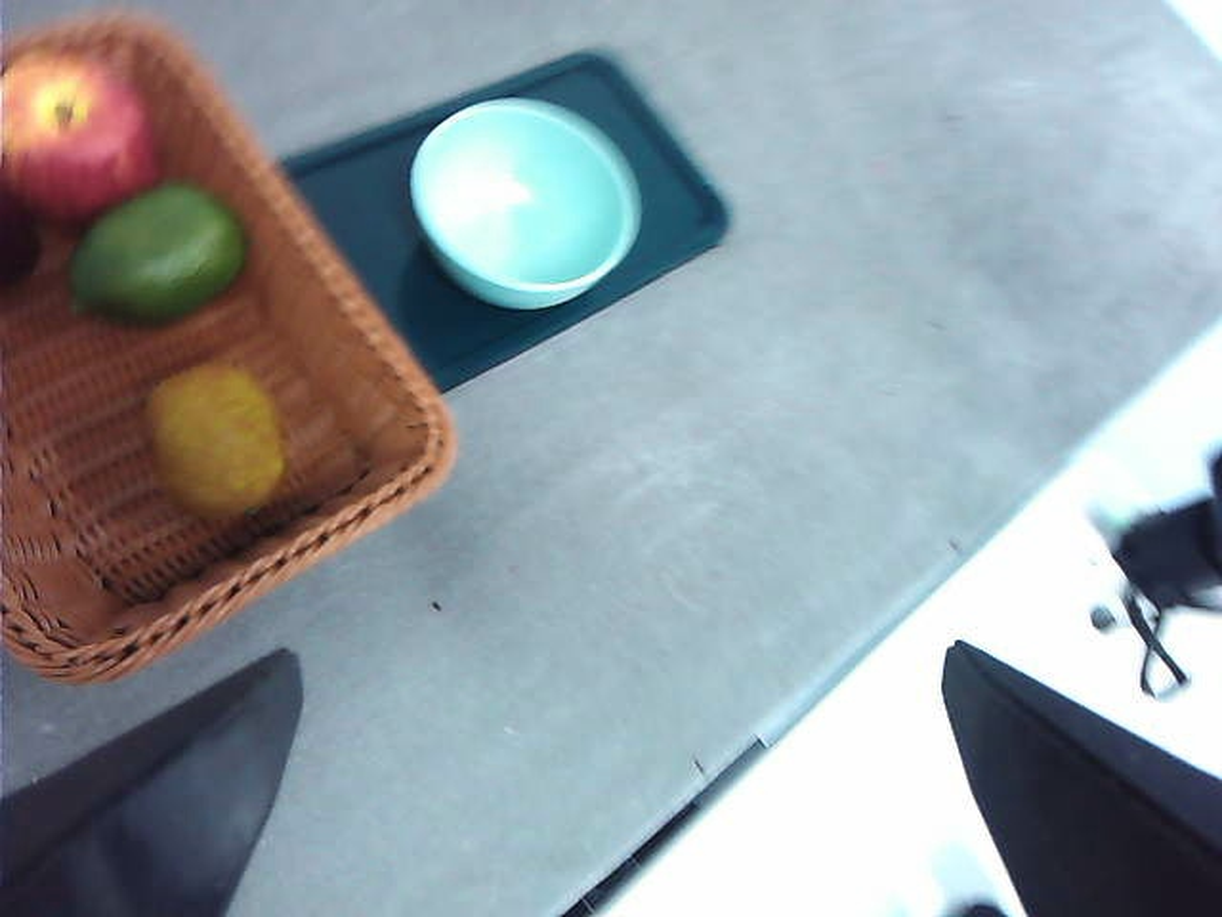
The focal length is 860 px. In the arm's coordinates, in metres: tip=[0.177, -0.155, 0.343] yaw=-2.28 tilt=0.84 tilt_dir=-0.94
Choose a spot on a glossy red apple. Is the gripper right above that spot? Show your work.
Glossy red apple: at (75, 132)
Where the gripper would land: (460, 823)
Gap right in the picture ≈ -0.201 m
Gap up in the picture ≈ 0.278 m
Picture right, in the arm's axes = (cos(yaw), sin(yaw)) = (cos(-2.28), sin(-2.28)) = (-0.651, -0.759)
Picture up, in the arm's axes = (-sin(yaw), cos(yaw)) = (0.759, -0.651)
Move = gap right · picture right + gap up · picture up = -0.201 · (-0.651, -0.759) + 0.278 · (0.759, -0.651) = (0.342, -0.028) m
Goal = tip + move = (0.177, -0.155) + (0.342, -0.028) = (0.519, -0.183) m
Length of the move = √(0.342² + (-0.028)²) = 0.343 m
Lined up (within 0.02 m)? 0.343 ≥ 0.02, so no
